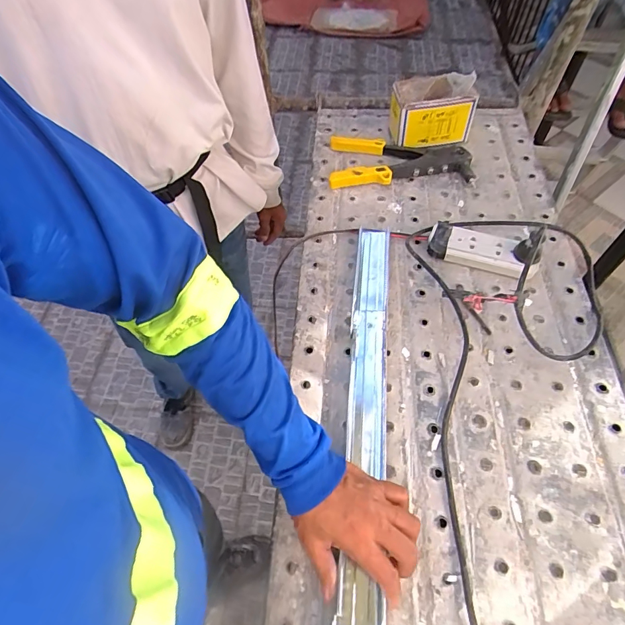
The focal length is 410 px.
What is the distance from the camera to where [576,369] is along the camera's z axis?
1.742 feet

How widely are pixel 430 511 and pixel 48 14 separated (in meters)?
0.69

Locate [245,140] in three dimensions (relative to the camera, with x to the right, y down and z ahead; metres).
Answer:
(-0.129, -0.329, 0.792)

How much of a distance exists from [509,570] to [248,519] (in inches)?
39.07

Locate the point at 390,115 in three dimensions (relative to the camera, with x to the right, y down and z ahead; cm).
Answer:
(15.6, -39.3, 82.3)

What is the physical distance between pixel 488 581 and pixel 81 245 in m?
0.47

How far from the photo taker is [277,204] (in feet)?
2.94

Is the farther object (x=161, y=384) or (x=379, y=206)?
(x=161, y=384)

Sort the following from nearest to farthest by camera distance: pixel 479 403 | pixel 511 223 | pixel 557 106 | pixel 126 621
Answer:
pixel 126 621 < pixel 479 403 < pixel 511 223 < pixel 557 106

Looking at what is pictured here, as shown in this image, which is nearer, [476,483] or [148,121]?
[476,483]

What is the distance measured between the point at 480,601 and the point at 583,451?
204 mm

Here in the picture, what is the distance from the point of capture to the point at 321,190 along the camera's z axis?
0.73m

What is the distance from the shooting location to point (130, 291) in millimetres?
288

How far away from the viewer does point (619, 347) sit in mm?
1559

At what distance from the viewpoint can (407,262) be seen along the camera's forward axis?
0.63 meters

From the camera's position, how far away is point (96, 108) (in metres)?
0.54

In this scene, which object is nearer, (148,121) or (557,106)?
(148,121)

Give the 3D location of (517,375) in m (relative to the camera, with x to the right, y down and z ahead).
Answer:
(0.262, 0.080, 0.528)

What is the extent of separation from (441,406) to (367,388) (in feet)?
0.30

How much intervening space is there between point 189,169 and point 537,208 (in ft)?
1.90

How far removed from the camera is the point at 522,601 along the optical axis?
39.9 cm

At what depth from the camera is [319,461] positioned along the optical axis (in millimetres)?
405

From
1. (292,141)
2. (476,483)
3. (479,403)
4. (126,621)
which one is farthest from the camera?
(292,141)
